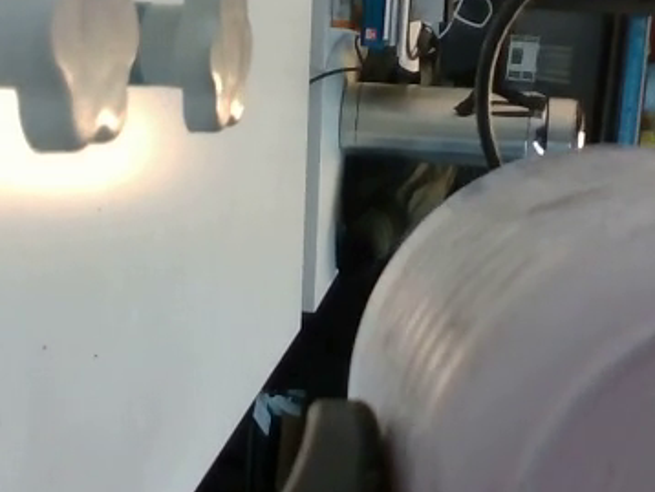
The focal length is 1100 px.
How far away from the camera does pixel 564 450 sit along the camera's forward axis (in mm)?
91

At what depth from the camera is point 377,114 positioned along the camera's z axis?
44.92 inches

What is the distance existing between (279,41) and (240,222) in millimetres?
164

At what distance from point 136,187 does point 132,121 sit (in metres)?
0.034

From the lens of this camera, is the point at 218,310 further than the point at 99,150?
Yes

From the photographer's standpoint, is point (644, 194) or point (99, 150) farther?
point (99, 150)

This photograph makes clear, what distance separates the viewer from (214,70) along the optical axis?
195 mm

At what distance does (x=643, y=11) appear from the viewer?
2.614m

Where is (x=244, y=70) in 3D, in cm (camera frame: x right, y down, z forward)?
(-1.6, -3.4, 21.3)

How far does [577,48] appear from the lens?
269.7cm

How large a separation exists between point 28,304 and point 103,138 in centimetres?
31.6

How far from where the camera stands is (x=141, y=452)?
599 mm

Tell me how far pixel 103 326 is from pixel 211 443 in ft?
0.771

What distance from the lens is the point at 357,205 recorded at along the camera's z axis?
117.8 cm

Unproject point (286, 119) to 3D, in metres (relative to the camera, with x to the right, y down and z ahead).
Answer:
(-0.033, -0.103, 0.896)

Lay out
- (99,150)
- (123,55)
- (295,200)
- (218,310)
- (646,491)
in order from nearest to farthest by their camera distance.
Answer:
(646,491)
(123,55)
(99,150)
(218,310)
(295,200)

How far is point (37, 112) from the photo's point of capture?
13.2 cm

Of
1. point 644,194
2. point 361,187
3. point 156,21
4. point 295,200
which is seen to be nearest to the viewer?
point 644,194

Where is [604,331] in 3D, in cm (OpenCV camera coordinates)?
(2.3, 0.7, 9.4)

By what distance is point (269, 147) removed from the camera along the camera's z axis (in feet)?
2.769

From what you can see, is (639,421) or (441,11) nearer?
(639,421)

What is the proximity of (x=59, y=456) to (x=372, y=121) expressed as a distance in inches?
27.90
